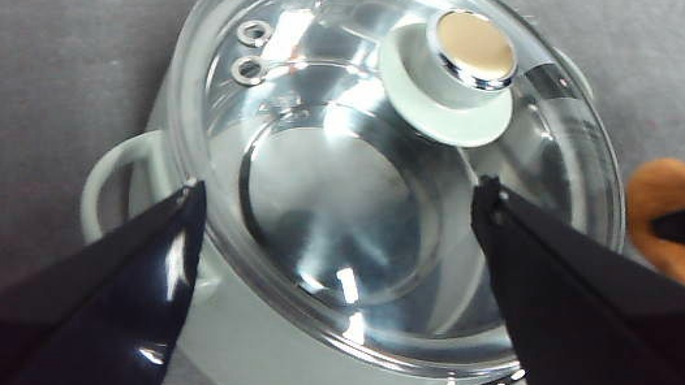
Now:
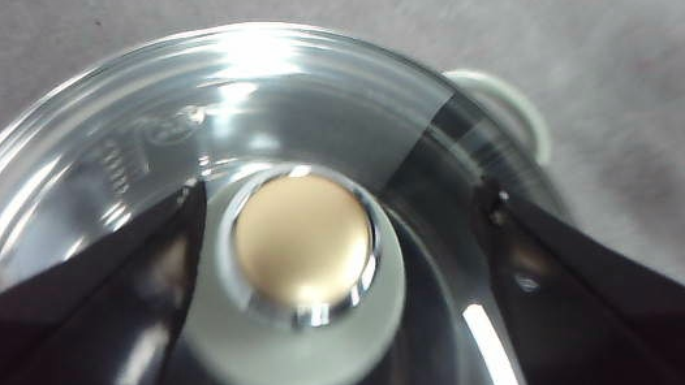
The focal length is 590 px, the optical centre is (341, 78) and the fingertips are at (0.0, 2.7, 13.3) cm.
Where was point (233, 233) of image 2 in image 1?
[437, 28]
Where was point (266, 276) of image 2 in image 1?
[456, 55]
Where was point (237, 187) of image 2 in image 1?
[433, 12]
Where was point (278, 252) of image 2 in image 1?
[463, 47]
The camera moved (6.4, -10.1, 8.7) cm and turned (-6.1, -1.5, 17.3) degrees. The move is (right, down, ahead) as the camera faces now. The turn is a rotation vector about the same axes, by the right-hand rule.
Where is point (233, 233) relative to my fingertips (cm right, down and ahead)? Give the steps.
In image 1: (437, 28)
Lens distortion: small
Without the rotation = (437, 28) rotated by (6.1, 1.5, -17.3) degrees = (425, -65)
Parallax in y = -65 - 233 = -298 px
Pixels from centre = -65 - 78 = -143 px
Depth = (focal length × move down - pixels from centre × move ahead) / parallax = (590 × (-10.1) - (-143) × 8.7) / (-298) = (-5959 - (-1244.1)) / (-298) = -4714.9 / (-298) = 15.8 cm
Right of the camera = (x - centre x) × depth / focal length = (233 - 341) × 15.8 / 590 = -2.9 cm
Down from the camera = (y - centre y) × depth / focal length = (233 - 78) × 15.8 / 590 = 4.2 cm
From the fingertips = (right, down, depth) - fingertips = (-2.9, 4.2, 15.8) - (0.0, 2.7, 13.3) = (-2.9, 1.5, 2.5) cm
Would the fingertips close on that exact spot? no
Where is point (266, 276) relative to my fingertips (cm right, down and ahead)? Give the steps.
In image 1: (456, 55)
Lens distortion: small
Without the rotation = (456, 55) rotated by (6.1, 1.5, -17.3) degrees = (452, -44)
Parallax in y = -44 - 276 = -320 px
Pixels from centre = -44 - 78 = -122 px
Depth = (focal length × move down - pixels from centre × move ahead) / parallax = (590 × (-10.1) - (-122) × 8.7) / (-320) = (-5959 - (-1061.4)) / (-320) = -4897.6 / (-320) = 15.3 cm
Right of the camera = (x - centre x) × depth / focal length = (266 - 341) × 15.3 / 590 = -1.9 cm
Down from the camera = (y - centre y) × depth / focal length = (276 - 78) × 15.3 / 590 = 5.1 cm
From the fingertips = (right, down, depth) - fingertips = (-1.9, 5.1, 15.3) - (0.0, 2.7, 13.3) = (-1.9, 2.4, 2.0) cm
Would the fingertips close on that exact spot? no
